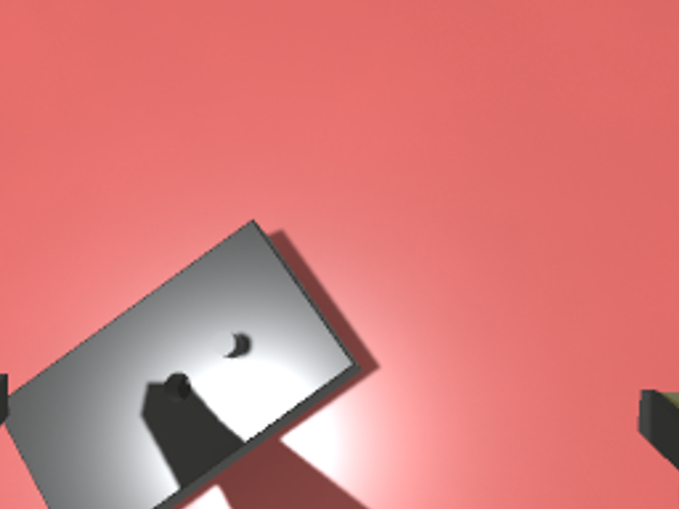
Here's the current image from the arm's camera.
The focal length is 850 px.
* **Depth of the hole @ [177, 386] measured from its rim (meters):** 0.010 metres
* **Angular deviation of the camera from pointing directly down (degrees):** 13 degrees
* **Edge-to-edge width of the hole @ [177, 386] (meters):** 0.006 metres
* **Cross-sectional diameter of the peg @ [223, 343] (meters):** 0.005 metres
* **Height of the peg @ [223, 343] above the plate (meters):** 0.008 metres
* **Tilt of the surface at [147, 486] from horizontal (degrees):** 0 degrees
